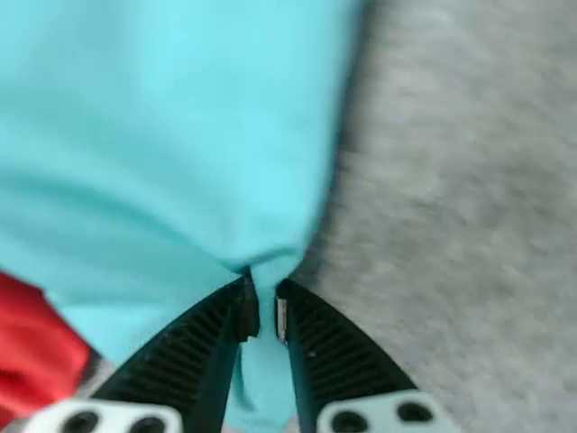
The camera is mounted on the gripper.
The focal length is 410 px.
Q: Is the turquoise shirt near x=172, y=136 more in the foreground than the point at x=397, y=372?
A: no
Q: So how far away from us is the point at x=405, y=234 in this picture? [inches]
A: 5.3
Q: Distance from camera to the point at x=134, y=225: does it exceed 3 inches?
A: yes
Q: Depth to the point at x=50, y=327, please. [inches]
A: 5.5
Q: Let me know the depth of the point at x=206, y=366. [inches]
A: 3.5
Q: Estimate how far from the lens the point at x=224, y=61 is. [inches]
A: 4.7
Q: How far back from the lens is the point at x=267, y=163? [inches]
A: 5.0
